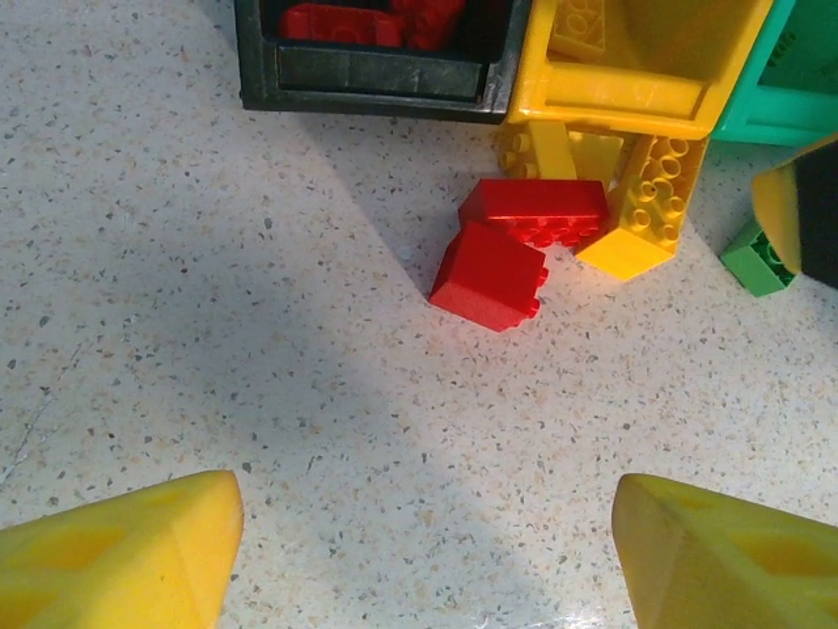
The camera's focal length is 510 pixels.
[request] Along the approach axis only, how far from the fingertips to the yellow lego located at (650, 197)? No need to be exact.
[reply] About 18 centimetres.
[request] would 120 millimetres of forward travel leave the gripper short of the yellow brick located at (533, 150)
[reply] Yes.
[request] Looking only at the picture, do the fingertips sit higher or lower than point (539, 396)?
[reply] In the picture, the fingertips appear lower than point (539, 396).
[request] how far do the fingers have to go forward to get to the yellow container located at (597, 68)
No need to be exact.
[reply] About 20 centimetres, forward only.
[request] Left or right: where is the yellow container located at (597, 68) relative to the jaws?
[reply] Right, I think.
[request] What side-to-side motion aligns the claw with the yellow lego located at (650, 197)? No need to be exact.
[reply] Should be 11 centimetres to the right.
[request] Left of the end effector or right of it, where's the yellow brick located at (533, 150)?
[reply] The answer is right.
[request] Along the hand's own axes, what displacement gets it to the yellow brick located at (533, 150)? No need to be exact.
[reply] Go 5 centimetres to the right, 3 centimetres up and 18 centimetres forward.
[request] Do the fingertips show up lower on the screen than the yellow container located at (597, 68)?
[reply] Yes.
